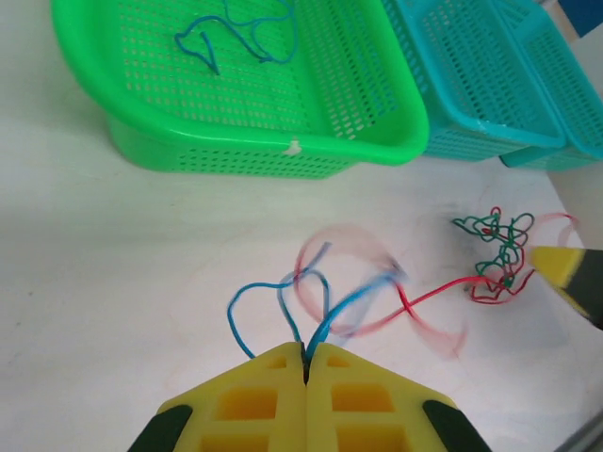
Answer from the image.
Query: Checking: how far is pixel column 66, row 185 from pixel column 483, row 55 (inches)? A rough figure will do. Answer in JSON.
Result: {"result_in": 22}
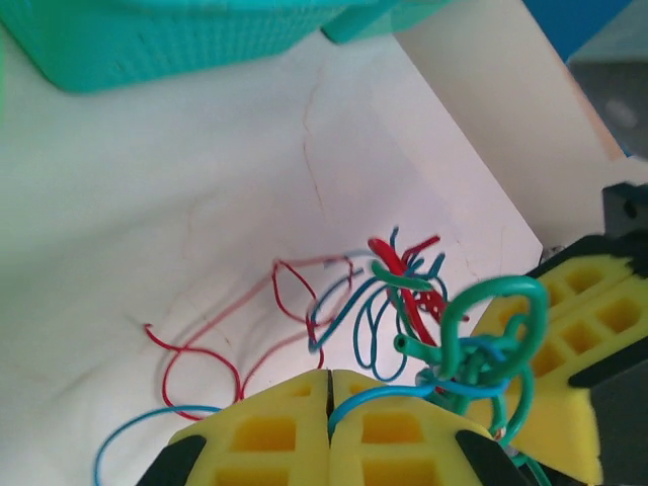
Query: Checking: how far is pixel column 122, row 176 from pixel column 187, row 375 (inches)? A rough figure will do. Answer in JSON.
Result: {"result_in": 4}
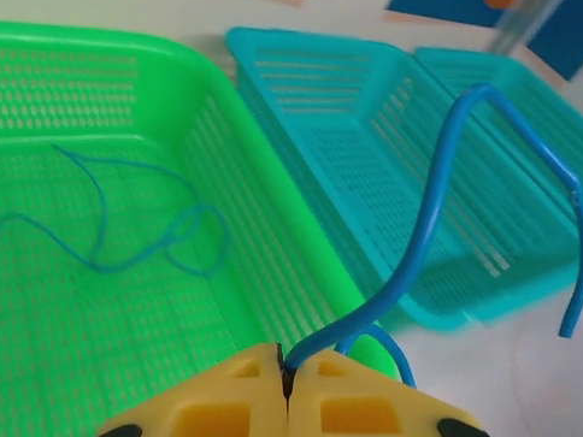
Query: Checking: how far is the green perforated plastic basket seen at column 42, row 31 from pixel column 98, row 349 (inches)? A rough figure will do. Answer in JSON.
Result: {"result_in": 10}
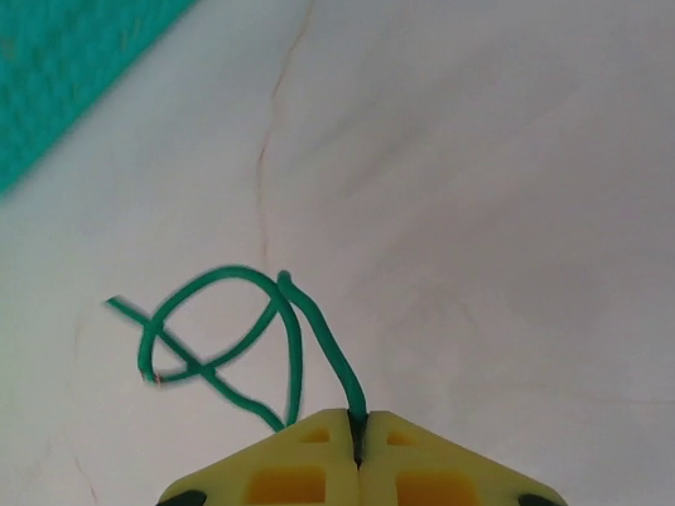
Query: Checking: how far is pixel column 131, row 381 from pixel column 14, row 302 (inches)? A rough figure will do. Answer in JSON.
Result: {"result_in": 3}
